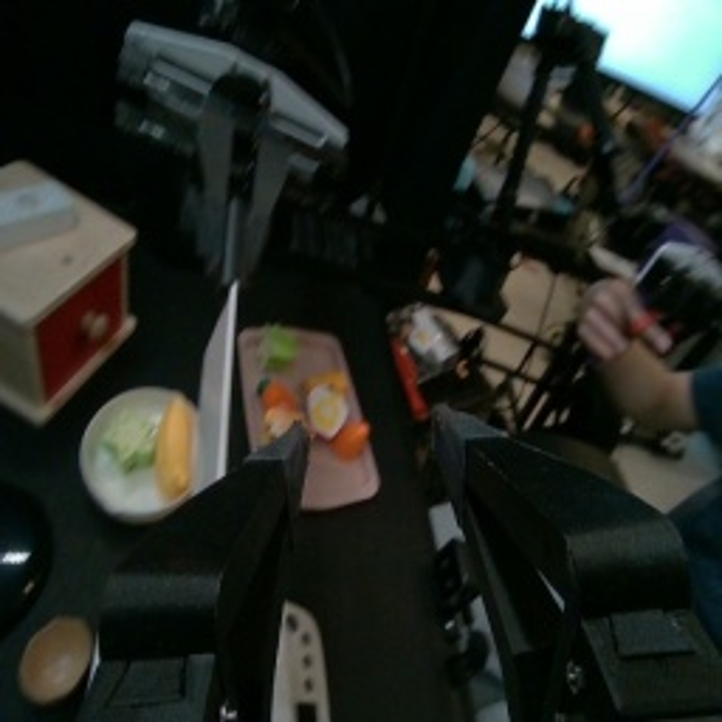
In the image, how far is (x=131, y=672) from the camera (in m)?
0.068

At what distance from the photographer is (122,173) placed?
2.421 ft

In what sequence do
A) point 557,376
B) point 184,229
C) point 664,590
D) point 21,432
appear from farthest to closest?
point 557,376, point 184,229, point 21,432, point 664,590

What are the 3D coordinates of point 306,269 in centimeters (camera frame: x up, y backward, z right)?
(12.4, -76.7, -9.7)

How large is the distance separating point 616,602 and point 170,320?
61.5 cm

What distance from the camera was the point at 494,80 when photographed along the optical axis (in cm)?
79.0

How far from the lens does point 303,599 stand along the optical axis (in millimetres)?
454

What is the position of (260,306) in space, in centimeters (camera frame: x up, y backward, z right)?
(6.7, -67.7, -15.4)

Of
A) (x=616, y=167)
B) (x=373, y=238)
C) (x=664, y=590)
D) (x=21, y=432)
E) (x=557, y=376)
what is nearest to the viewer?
(x=664, y=590)

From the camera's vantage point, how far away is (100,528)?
1.393 ft

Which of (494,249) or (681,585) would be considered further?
(494,249)

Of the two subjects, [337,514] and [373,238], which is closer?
[337,514]

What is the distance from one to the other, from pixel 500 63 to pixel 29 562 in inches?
33.30

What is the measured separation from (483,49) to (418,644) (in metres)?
0.697

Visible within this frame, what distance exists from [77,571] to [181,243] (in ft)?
1.308

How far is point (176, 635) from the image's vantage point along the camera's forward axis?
0.068 metres

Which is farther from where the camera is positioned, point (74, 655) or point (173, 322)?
point (173, 322)

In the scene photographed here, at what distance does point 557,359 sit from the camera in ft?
5.165

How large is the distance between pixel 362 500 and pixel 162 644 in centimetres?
48.7

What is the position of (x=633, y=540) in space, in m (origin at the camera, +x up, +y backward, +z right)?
(-0.022, -0.073, 0.045)

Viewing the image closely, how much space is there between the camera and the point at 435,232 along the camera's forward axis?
0.923 meters

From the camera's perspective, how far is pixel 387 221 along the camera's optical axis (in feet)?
3.006

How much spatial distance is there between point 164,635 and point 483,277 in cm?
81.3
